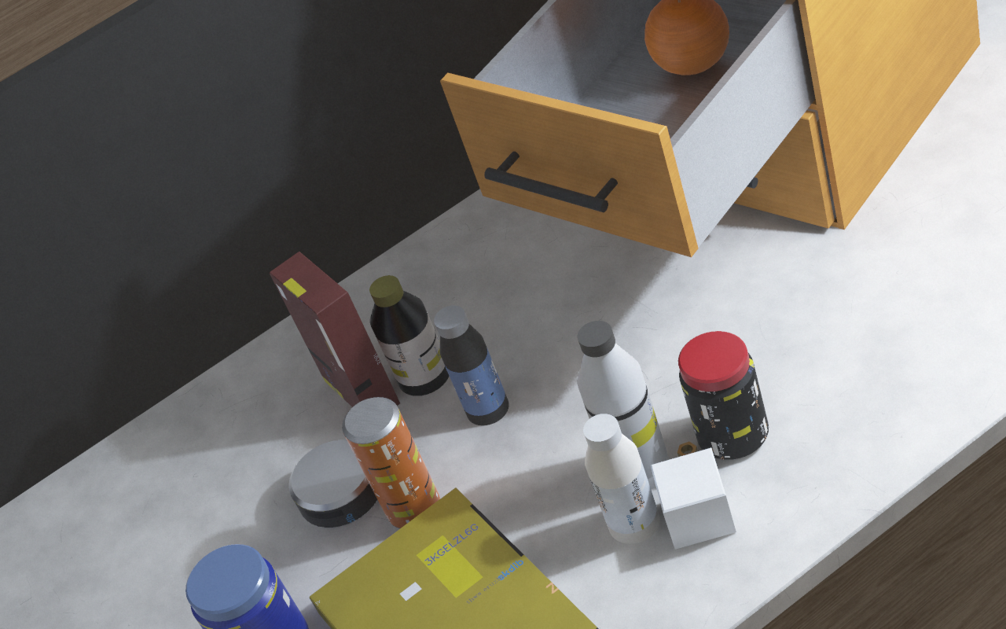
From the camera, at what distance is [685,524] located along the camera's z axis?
1420 millimetres

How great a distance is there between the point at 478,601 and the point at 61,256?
62.3cm

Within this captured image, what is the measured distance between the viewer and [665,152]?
1.373 m

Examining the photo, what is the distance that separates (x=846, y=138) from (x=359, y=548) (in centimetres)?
60.9

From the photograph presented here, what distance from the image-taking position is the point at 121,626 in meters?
1.552

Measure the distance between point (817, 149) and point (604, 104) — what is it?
8.36 inches

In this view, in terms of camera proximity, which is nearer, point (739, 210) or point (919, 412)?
point (919, 412)

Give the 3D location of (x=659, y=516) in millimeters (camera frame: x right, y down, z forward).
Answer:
(138, 179, 1468)

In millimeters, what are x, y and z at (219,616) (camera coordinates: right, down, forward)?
(-237, 253, 1392)

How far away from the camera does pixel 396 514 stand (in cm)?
152.1

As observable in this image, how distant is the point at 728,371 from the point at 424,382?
0.351 meters

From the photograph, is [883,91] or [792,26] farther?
[883,91]

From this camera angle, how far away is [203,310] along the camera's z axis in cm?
187.8

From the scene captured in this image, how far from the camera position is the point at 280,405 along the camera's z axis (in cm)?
170.2

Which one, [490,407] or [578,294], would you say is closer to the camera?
[490,407]

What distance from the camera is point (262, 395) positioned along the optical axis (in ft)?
5.639

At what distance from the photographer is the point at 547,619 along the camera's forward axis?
4.578 feet
